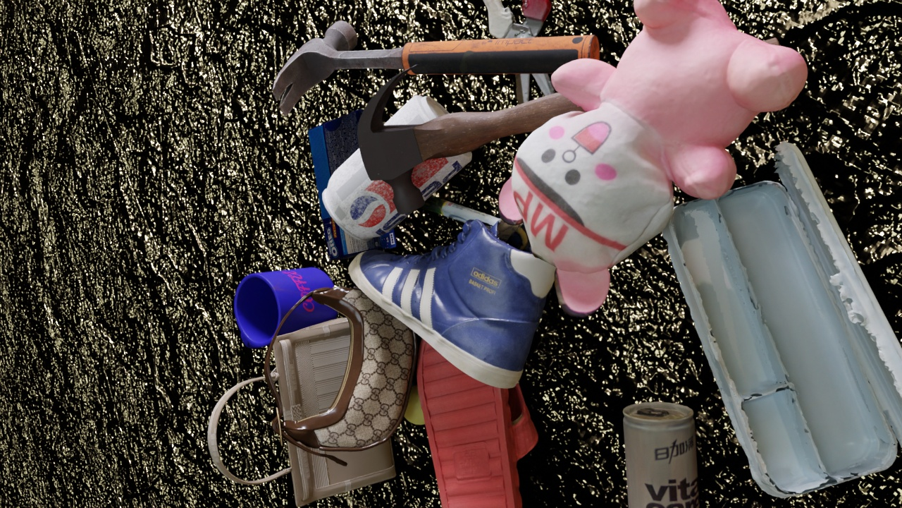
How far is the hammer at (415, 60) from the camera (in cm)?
58.0
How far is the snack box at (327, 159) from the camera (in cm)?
70.0
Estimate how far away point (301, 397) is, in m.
0.613
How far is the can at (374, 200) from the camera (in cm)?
61.2
